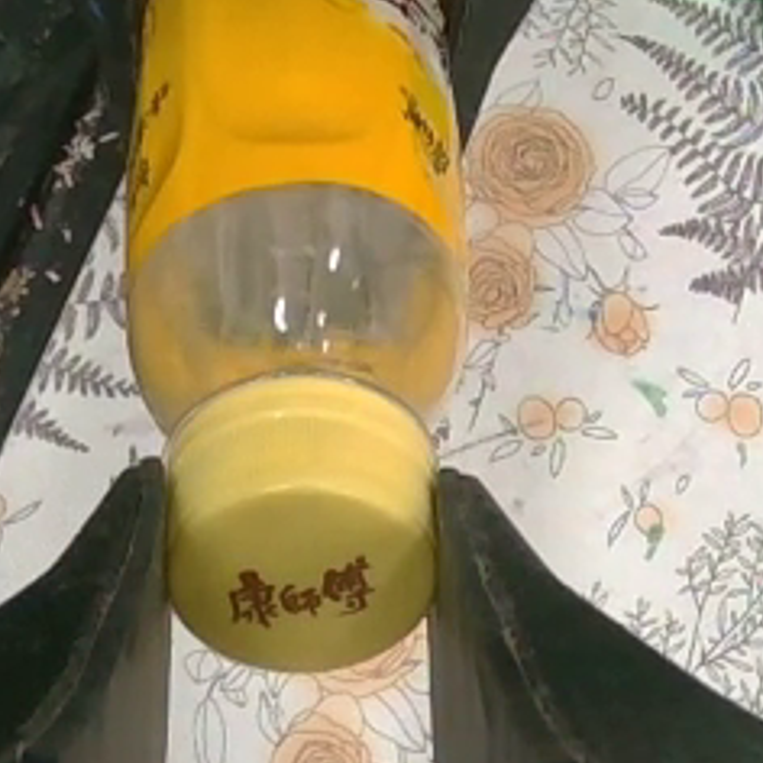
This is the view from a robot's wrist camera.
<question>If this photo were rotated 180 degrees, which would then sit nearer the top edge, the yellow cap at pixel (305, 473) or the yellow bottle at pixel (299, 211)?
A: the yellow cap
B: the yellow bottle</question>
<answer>A</answer>
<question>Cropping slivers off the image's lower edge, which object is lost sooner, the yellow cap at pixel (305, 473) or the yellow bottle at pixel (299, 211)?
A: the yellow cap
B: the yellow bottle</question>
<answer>A</answer>
